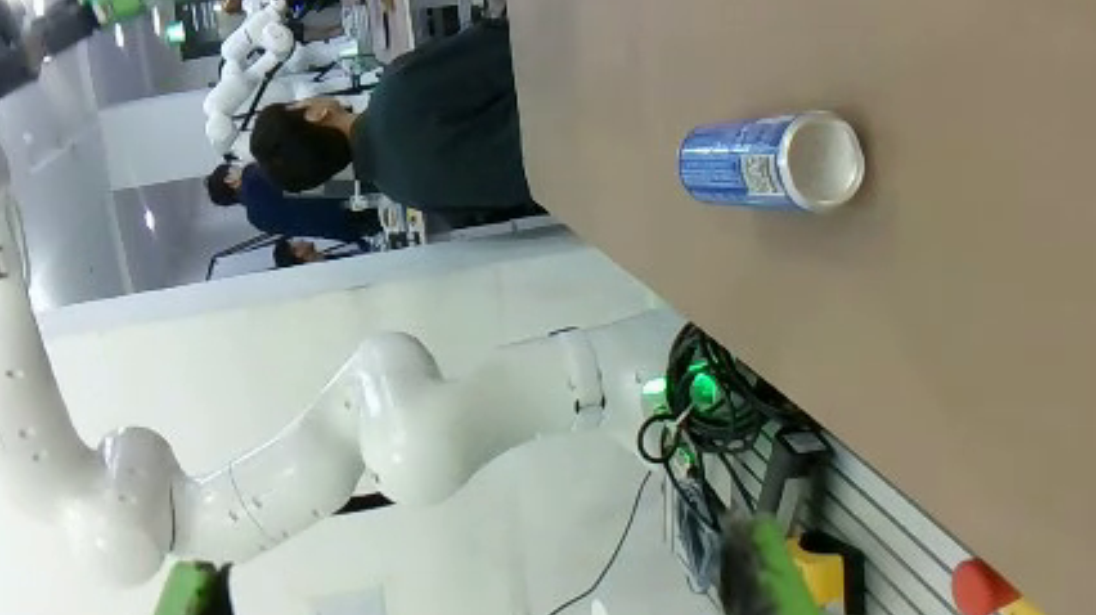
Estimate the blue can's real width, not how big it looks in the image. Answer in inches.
Just about 1.9 inches.
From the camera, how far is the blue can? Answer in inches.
Approximately 17.8 inches.
